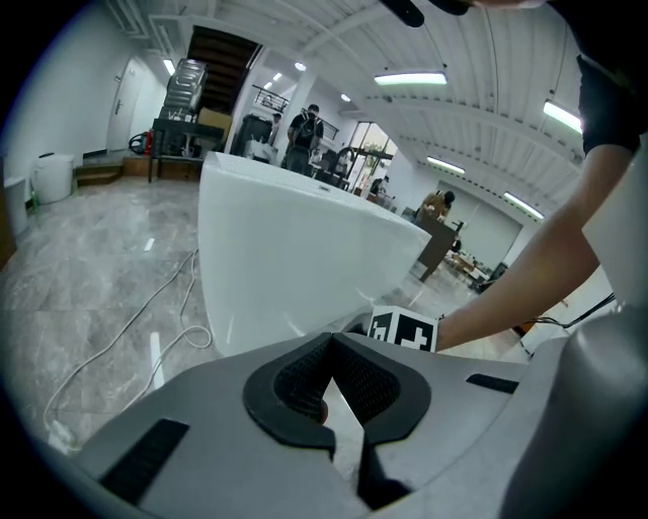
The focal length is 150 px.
Prompt: Which one is closer up, the spot at pixel (312,316) or the spot at pixel (277,287)?
A: the spot at pixel (277,287)
B: the spot at pixel (312,316)
Response: A: the spot at pixel (277,287)

Prompt: What distance is the spot at pixel (204,149) from the camera at?
A: 41.6 cm
B: 68.4 cm
C: 184.8 cm
D: 112.4 cm
Response: C: 184.8 cm

Prompt: For this photo, is the spot at pixel (269,127) or the spot at pixel (273,247) closer to the camera?
A: the spot at pixel (269,127)
B: the spot at pixel (273,247)
Response: B: the spot at pixel (273,247)

Prompt: depth of the spot at pixel (238,187)
A: 9.5 cm
B: 18.1 cm
Response: B: 18.1 cm

Prompt: Find the distance between the spot at pixel (430,223) and the camera.
A: 165.0 cm
B: 297.8 cm
Response: A: 165.0 cm

Prompt: If I drew a straight line from the spot at pixel (269,127) to the spot at pixel (273,247), how long would it be?
A: 335.3 cm
B: 950.1 cm
C: 671.4 cm
D: 474.5 cm
Response: A: 335.3 cm

